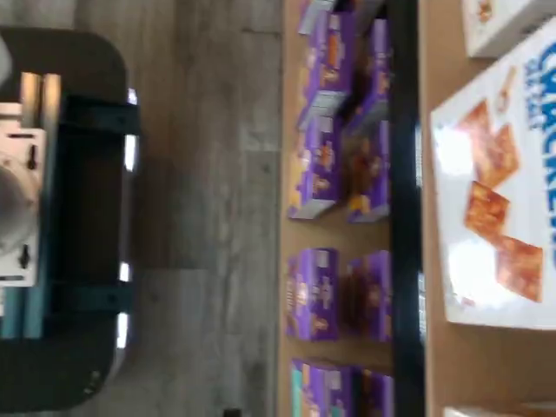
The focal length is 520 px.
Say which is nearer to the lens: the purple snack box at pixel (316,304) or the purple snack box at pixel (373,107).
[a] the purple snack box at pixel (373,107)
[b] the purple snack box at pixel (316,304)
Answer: b
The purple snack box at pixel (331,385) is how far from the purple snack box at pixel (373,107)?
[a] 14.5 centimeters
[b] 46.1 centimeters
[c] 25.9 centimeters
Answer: b
